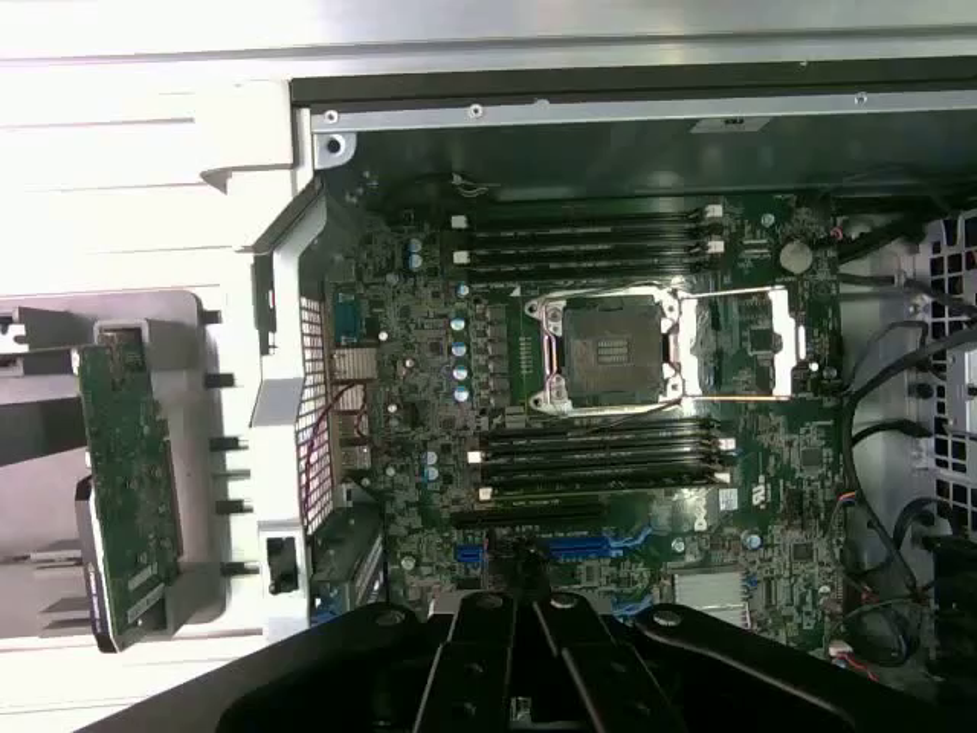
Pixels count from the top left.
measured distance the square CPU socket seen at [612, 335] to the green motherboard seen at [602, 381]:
2.8 cm
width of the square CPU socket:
5.9 cm
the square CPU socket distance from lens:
36.0 cm
